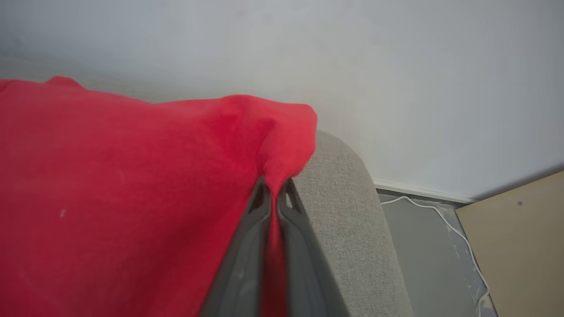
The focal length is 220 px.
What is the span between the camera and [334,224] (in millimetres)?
172

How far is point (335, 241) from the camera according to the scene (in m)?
0.17

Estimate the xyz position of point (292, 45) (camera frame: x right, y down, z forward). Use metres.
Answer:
(0.015, -0.174, 0.290)

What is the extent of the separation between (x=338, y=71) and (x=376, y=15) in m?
0.08

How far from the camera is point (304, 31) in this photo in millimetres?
274

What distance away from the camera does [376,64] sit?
30.6 cm

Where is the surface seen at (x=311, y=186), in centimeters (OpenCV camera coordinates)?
(2.5, 1.0, 17.8)

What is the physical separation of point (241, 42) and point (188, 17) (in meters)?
0.07

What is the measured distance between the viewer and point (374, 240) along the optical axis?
0.19 meters

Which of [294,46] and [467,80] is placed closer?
[294,46]

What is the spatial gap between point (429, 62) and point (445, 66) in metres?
0.03

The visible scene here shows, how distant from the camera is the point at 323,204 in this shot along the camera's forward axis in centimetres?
17.6

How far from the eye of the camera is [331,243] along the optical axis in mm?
162

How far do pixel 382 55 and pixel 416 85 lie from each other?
83 mm

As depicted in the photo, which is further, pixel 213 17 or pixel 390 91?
pixel 390 91

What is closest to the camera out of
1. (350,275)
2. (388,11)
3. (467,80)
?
(350,275)

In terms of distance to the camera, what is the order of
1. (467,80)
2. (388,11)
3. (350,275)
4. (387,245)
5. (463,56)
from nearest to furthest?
(350,275)
(387,245)
(388,11)
(463,56)
(467,80)

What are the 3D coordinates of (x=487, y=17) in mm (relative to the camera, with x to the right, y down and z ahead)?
(251, -191, 246)

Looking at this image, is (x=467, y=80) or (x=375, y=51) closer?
(x=375, y=51)

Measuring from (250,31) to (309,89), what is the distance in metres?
0.13

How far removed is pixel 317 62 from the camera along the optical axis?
1.023 ft

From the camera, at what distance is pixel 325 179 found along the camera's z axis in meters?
0.19

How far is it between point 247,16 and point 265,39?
34mm
